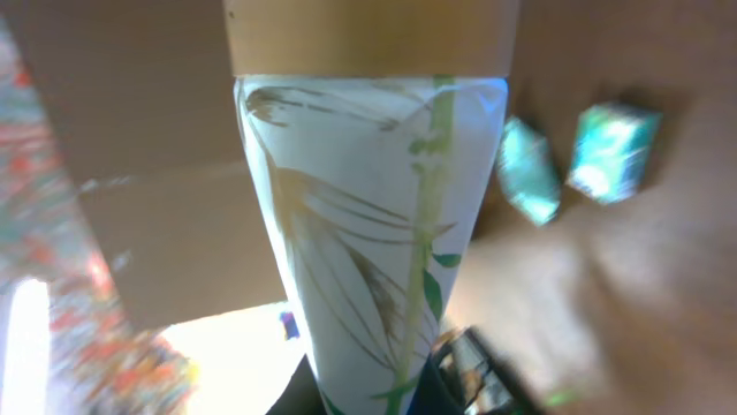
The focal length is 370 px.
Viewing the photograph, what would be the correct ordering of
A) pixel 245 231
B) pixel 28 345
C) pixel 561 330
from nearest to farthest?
1. pixel 561 330
2. pixel 245 231
3. pixel 28 345

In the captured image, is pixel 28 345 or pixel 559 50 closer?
pixel 559 50

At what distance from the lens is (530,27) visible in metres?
0.43

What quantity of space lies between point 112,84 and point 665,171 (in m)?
0.83

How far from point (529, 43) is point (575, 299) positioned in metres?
0.31

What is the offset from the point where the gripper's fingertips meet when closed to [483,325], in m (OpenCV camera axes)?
(0.221, 0.189, 0.604)

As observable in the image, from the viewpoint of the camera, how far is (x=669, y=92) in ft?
0.96

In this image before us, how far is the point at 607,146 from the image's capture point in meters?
0.32

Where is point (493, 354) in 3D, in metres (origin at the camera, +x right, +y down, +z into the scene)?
(0.233, 0.268, 0.675)

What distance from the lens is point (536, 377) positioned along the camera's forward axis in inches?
22.01

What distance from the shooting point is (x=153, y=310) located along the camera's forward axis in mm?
883

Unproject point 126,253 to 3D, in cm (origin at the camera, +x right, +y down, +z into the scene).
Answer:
(-52.5, 10.2, 81.5)

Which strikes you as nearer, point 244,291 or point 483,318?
point 483,318

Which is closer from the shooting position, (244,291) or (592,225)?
(592,225)

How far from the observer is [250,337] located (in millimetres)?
2741

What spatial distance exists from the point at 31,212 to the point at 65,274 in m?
0.41

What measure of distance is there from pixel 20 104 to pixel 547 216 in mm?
2549

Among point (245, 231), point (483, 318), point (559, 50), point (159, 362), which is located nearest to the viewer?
point (559, 50)

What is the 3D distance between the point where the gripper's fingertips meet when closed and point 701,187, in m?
0.33

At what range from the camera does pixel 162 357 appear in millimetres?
2561

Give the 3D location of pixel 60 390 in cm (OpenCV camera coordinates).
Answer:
(-191.7, 115.5, 233.0)

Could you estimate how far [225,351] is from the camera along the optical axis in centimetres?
270.1

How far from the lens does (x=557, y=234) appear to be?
1.487 ft

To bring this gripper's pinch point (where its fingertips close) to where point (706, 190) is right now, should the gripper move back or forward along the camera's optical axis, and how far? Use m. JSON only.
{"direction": "forward", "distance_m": 0.187}

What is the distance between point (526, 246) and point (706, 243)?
23.4 centimetres

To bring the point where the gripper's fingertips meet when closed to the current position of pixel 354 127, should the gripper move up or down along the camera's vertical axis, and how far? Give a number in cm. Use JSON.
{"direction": "up", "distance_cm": 4.8}

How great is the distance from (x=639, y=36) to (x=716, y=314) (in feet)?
0.76
